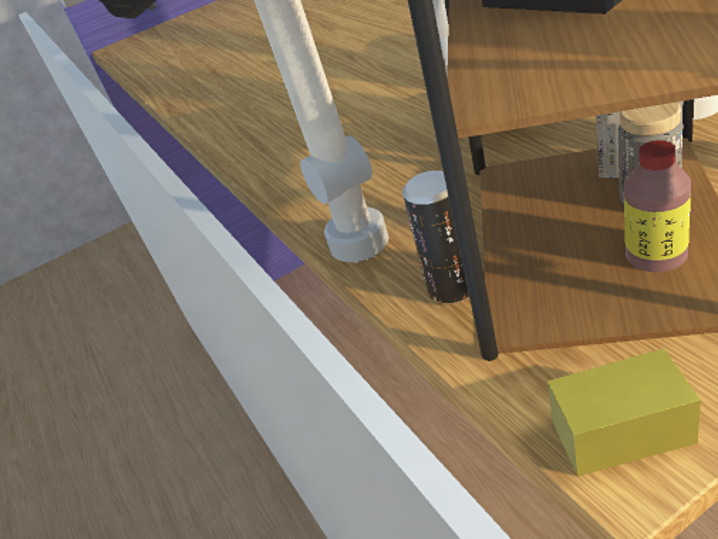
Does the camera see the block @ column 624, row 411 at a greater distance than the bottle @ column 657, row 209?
no
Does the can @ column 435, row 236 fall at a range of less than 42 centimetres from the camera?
no
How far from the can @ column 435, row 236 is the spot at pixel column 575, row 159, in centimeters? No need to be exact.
roughly 29 centimetres
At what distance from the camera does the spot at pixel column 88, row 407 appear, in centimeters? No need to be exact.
Close to 215 centimetres.
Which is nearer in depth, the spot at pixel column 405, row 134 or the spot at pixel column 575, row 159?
The spot at pixel column 575, row 159 is nearer the lens.
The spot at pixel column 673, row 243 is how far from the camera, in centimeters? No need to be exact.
About 64 centimetres from the camera.
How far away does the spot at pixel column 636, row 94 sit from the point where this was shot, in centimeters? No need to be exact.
47 centimetres.
